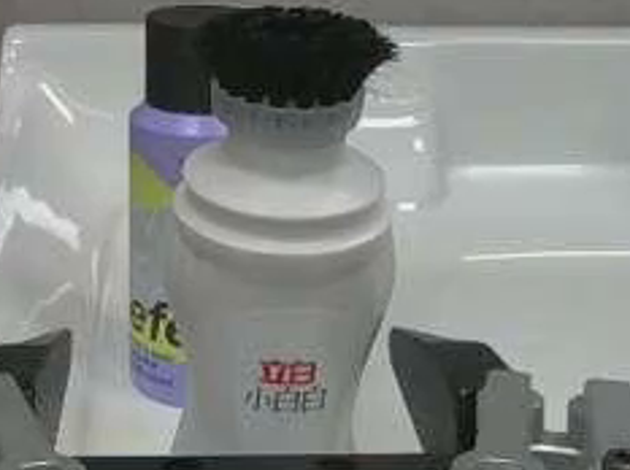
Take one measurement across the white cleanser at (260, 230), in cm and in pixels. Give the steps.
Actual size ≈ 3.8 cm
Edges: (171, 230), (393, 230)
Size in pixels = 393 − 171 = 222 px
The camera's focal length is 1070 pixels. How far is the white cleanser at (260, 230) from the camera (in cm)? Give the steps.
Depth = focal length × actual size ÷ size in pixels = 1070 × 3.8 ÷ 222 = 18.3 cm
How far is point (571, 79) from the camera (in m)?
0.534
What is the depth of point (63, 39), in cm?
52.8
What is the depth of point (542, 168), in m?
0.539
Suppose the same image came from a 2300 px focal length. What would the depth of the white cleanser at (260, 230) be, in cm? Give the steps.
Depth = focal length × actual size ÷ size in pixels = 2300 × 3.8 ÷ 222 = 39.4 cm
